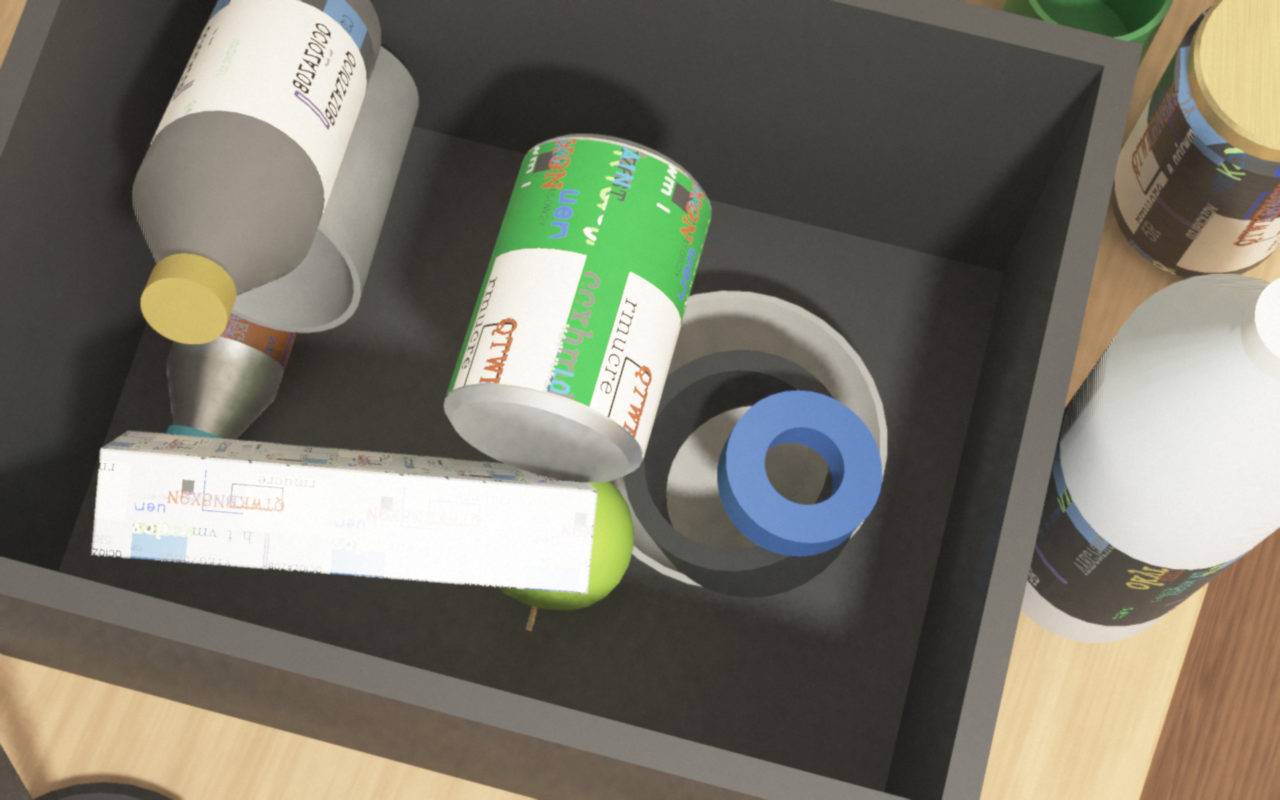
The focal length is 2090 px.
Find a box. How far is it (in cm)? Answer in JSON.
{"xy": [341, 512], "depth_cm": 73.3}
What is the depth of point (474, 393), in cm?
72.6
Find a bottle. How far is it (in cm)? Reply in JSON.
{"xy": [249, 154], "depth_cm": 73.2}
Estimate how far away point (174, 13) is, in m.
0.891
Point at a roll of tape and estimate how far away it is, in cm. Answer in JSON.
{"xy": [817, 432], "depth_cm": 82.1}
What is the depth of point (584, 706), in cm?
90.9
